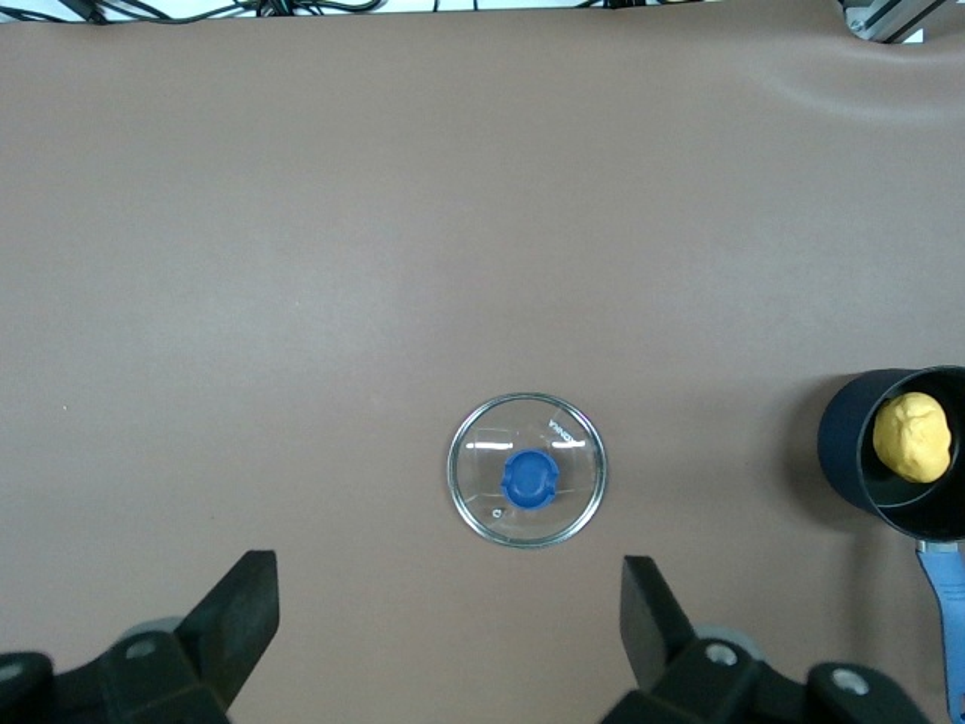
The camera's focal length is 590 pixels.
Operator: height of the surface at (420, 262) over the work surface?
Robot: roughly 0.000 m
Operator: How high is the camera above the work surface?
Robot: roughly 0.645 m
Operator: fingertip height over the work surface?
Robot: roughly 0.482 m
